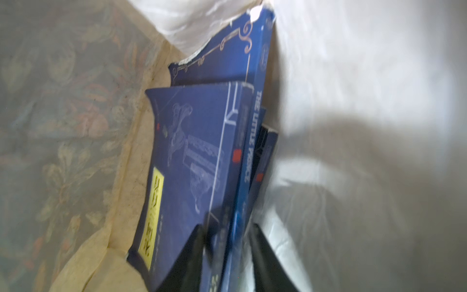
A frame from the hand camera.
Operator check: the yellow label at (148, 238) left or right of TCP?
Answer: left
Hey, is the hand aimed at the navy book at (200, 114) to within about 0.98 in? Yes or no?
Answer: no
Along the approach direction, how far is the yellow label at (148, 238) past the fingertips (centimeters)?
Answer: 4.5 cm
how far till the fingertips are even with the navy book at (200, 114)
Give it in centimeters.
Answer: 4.6 cm
